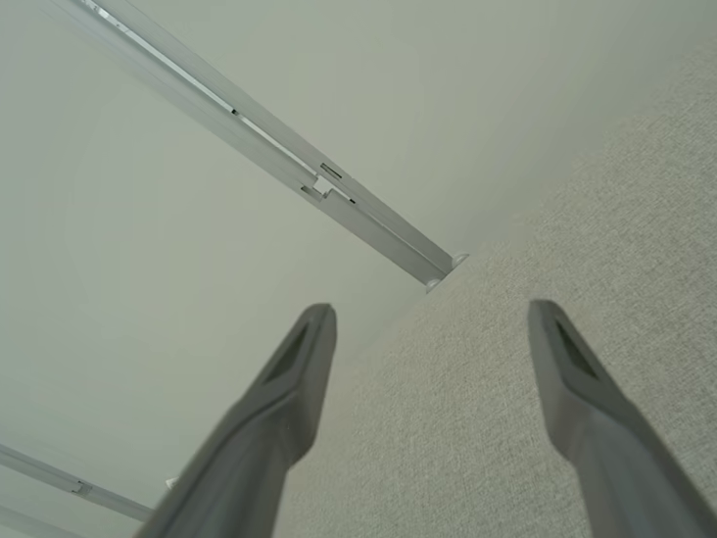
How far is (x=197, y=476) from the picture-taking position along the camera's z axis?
2.76 inches

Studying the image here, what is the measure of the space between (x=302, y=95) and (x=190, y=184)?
0.233 meters

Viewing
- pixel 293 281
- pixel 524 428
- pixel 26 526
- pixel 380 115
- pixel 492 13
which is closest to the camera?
pixel 524 428

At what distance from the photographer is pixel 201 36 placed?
666 mm

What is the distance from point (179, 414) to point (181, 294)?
320 mm

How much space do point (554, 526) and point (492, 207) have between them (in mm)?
587

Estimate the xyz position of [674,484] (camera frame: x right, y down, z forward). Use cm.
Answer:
(4.4, 3.0, 6.2)

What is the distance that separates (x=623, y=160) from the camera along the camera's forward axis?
0.330m

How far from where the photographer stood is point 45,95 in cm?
74.0

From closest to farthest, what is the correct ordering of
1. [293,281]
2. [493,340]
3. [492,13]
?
[493,340], [492,13], [293,281]

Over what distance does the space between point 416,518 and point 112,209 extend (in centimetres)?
73.3

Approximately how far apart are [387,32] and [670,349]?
1.820ft

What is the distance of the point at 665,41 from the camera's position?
1.920 ft

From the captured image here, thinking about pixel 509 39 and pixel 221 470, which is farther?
pixel 509 39

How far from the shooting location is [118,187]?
0.803 m

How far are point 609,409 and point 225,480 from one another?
2.38 inches

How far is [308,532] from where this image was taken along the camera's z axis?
38.8 cm

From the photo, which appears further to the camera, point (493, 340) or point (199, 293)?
point (199, 293)

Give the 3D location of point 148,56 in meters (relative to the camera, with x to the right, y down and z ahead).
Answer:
(-0.282, -0.288, 0.690)

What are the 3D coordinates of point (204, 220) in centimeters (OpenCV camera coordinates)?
(-24.6, -7.9, 81.4)

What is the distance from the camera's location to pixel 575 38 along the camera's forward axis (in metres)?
0.600

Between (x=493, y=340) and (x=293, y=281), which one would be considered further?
(x=293, y=281)

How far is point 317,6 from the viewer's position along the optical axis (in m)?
0.626
